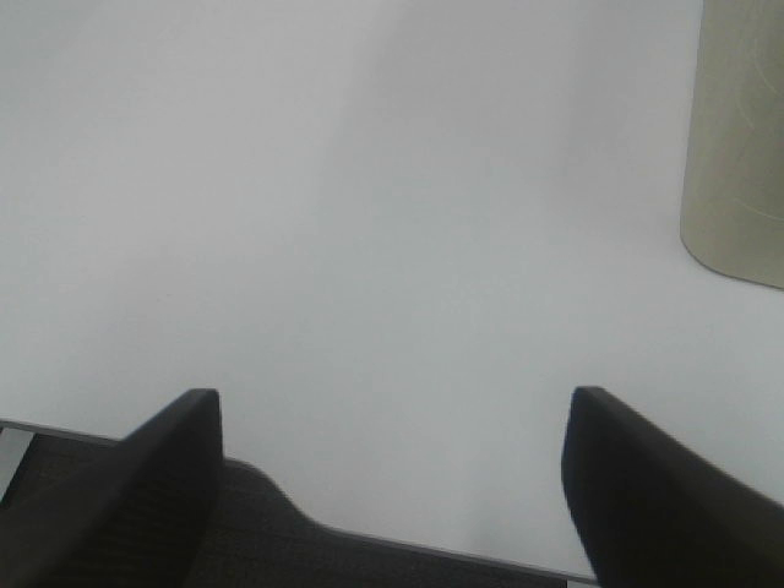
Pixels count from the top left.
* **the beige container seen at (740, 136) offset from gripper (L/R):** 187 millimetres to the right
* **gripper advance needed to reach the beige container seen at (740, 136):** 223 millimetres
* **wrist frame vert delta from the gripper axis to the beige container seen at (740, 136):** 23 millimetres up
